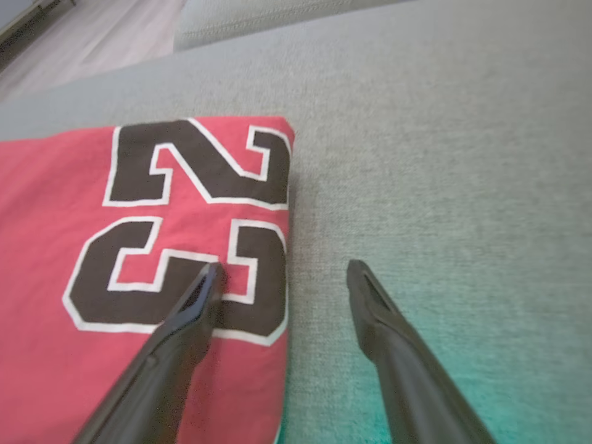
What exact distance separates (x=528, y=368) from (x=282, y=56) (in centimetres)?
23.5

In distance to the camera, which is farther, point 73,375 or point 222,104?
point 222,104

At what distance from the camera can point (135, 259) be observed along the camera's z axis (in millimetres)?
98

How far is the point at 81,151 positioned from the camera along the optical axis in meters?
0.123

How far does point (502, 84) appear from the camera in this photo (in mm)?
167

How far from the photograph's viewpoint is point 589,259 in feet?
0.348

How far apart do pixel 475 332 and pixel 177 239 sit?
0.339 ft

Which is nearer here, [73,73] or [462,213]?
[462,213]

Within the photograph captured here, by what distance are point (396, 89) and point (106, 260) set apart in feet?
0.554

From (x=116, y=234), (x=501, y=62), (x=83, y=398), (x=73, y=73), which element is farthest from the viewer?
(x=73, y=73)

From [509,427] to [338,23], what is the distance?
0.286 m

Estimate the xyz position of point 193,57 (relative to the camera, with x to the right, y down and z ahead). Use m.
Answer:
(-0.091, -0.147, 0.277)

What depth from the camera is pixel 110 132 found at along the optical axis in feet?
0.410

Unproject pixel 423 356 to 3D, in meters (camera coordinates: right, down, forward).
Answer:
(0.028, 0.030, 0.067)

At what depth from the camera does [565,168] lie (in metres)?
0.129

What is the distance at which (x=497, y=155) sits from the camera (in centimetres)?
13.8

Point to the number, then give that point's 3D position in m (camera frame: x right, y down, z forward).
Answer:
[186,278], at (-0.035, 0.018, 0.094)

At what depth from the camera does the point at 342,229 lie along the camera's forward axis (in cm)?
12.9
